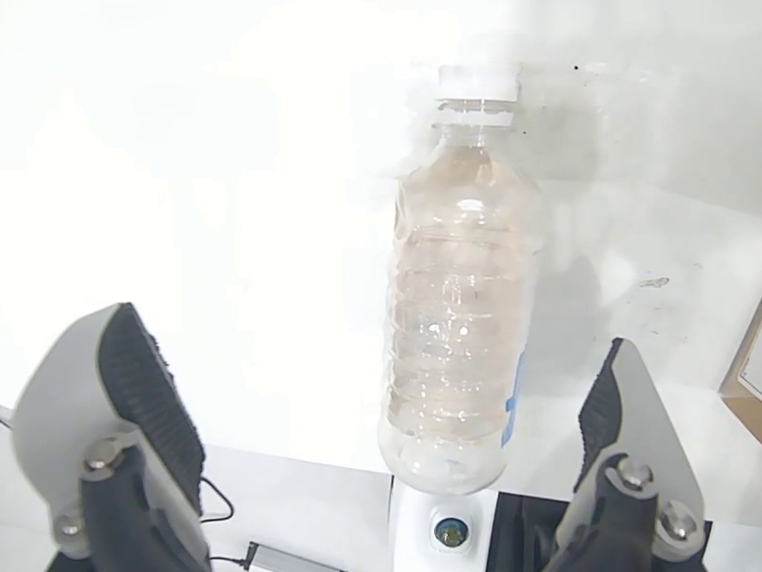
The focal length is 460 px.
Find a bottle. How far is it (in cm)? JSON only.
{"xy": [465, 291], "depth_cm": 17.7}
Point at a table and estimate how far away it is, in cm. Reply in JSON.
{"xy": [120, 99], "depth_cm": 21.6}
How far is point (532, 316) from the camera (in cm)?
23.6
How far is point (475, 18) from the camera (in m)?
0.183
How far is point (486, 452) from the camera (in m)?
0.202
